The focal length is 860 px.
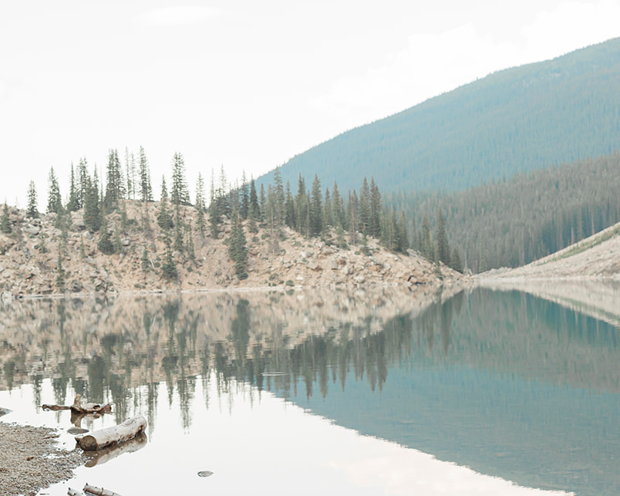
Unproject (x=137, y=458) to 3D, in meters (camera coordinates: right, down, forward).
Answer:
(-4.39, 5.38, 22.32)

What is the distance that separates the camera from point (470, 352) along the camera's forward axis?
46.7 m

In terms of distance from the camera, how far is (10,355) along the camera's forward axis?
174 feet

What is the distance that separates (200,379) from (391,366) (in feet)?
30.3

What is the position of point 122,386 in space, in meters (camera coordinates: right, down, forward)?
(-7.82, 5.79, 36.35)

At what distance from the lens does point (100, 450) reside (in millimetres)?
23066

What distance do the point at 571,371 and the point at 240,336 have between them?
99.4 feet

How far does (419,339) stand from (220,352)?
42.6 feet

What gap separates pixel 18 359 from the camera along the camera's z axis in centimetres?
5072

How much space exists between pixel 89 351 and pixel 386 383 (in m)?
25.4

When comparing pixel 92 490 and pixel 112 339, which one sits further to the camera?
pixel 112 339

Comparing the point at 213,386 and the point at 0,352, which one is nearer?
the point at 213,386

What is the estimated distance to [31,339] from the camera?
6647cm

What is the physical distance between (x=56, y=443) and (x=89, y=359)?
999 inches

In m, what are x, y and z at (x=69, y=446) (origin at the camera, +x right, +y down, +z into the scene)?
(-6.61, 5.44, 24.06)

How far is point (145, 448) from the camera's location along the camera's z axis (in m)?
23.6

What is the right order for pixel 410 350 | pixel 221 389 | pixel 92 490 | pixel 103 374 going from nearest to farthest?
1. pixel 92 490
2. pixel 221 389
3. pixel 103 374
4. pixel 410 350

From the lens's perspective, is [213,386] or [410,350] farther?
[410,350]

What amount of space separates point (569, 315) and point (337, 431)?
168 ft

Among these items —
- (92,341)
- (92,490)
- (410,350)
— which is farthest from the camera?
(92,341)

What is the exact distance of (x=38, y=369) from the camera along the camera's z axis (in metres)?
44.8

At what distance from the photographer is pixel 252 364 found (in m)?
43.7

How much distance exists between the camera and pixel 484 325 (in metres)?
66.8
